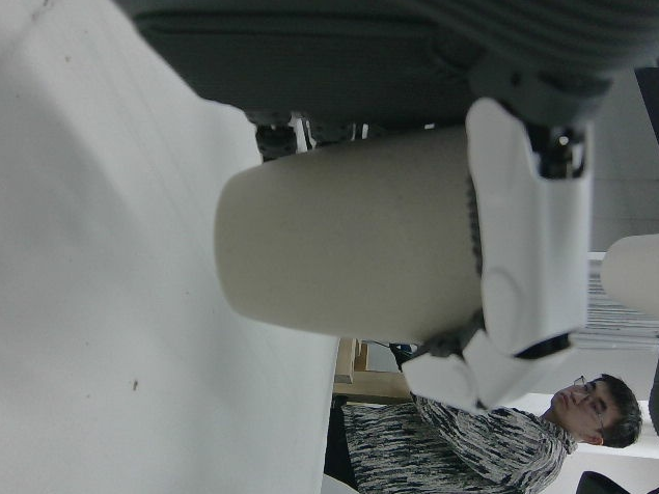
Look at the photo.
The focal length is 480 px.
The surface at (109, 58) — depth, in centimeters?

29.7 cm.

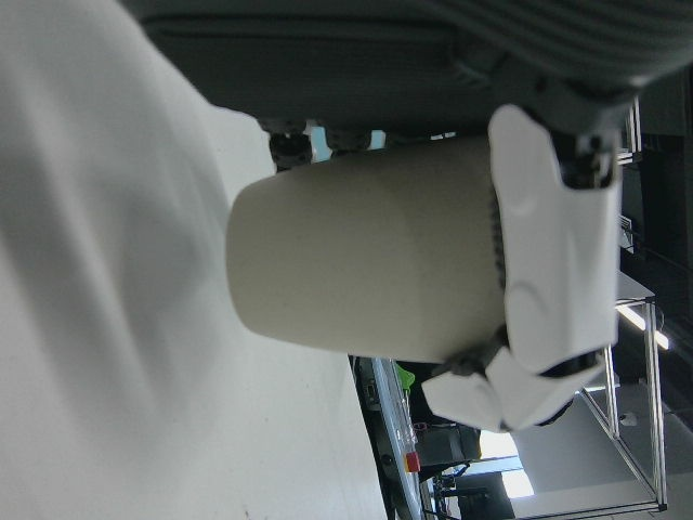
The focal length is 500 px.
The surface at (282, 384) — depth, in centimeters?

30.0 cm.

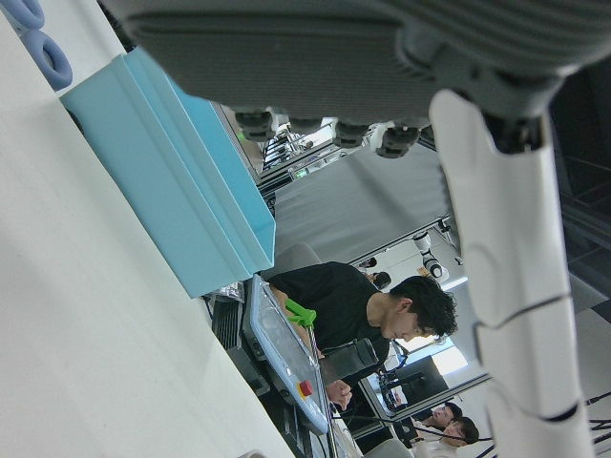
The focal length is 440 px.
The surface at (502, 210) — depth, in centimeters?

7.9 cm.

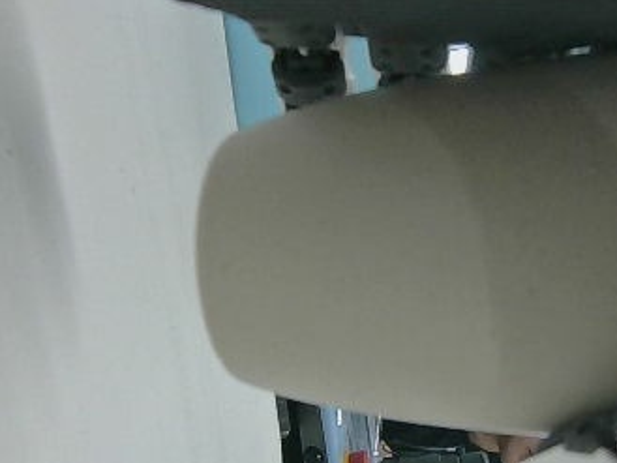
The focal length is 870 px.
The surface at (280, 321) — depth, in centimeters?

14.3 cm.

